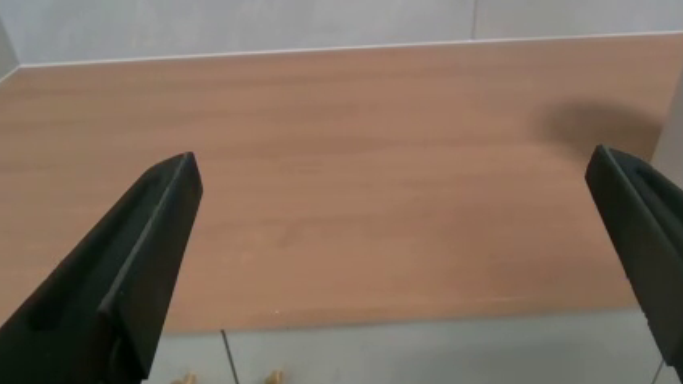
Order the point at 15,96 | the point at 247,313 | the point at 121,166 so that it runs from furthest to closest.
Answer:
1. the point at 15,96
2. the point at 121,166
3. the point at 247,313

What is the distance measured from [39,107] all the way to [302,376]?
566 millimetres

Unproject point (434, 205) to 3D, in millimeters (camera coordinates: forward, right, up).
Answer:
(506, 89, -13)

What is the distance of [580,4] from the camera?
2.840 feet

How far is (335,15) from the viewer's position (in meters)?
0.860

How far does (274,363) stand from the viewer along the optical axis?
0.423m

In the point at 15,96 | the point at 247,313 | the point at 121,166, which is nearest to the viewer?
the point at 247,313

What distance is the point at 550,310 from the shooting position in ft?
1.298

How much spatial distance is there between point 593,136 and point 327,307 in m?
0.394

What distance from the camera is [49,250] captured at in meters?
0.477

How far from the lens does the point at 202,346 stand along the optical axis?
403 mm

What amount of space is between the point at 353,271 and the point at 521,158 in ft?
0.825

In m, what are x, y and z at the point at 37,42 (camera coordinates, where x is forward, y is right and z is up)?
(0.862, -0.499, 0.244)

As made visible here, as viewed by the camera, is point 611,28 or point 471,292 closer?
point 471,292

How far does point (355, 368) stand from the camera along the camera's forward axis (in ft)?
1.417

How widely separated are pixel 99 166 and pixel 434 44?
57.0 centimetres

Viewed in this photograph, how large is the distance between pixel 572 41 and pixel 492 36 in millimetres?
139

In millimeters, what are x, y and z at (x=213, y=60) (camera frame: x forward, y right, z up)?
(864, -212, 216)

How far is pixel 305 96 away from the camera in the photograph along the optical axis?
28.82 inches

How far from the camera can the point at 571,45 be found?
863 millimetres

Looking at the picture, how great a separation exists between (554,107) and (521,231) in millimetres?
274

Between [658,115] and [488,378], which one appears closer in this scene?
[488,378]

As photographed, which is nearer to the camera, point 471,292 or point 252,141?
point 471,292
